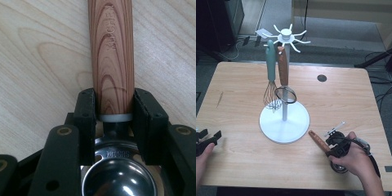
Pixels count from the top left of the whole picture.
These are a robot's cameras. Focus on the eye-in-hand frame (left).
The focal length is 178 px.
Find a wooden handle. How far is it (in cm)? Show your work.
Pixel: (110, 53)
Opposite edges: (92, 58), (133, 56)
Span in the image = sqrt((133 - 92)**2 + (58 - 56)**2) = 41 px
True span ~ 2.1 cm
Distance = focal length * true span / span in the image = 178 * 2.1 / 41 = 9.1 cm
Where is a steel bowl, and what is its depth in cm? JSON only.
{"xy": [118, 175], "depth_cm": 8.4}
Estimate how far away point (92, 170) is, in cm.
8.5
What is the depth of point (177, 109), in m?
0.109
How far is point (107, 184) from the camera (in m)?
0.085
